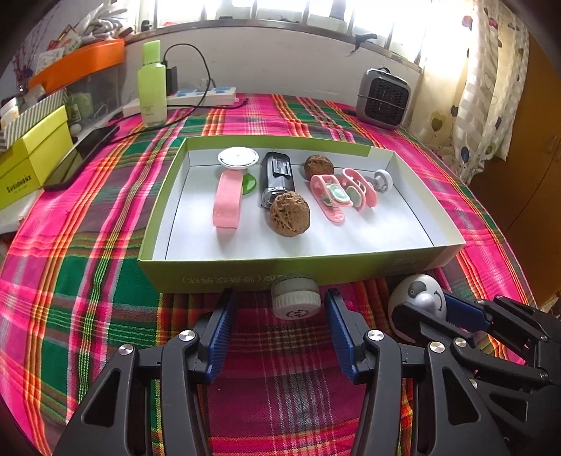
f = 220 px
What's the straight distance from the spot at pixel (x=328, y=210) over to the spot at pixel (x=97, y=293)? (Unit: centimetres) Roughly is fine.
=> Approx. 20 centimetres
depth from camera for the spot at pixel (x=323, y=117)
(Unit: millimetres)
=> Approx. 373 millimetres
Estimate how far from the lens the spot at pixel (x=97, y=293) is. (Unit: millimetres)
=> Approx. 110 millimetres
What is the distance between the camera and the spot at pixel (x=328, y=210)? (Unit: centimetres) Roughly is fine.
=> Approx. 18 centimetres
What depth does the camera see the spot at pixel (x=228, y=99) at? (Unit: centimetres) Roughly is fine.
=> Approx. 36 centimetres
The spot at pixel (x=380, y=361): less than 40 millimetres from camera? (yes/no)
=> No
